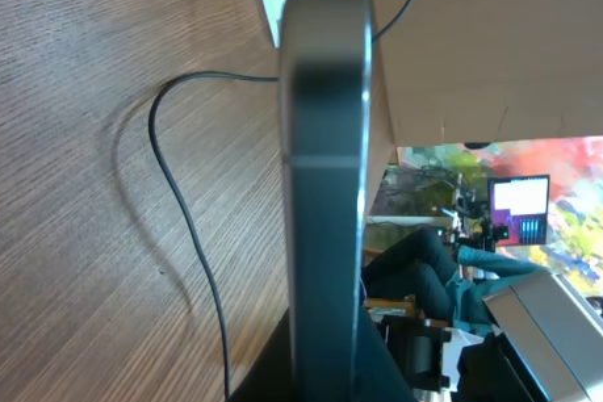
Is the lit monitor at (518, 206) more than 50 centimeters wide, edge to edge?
No.

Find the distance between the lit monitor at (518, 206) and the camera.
Depth: 2345 millimeters.

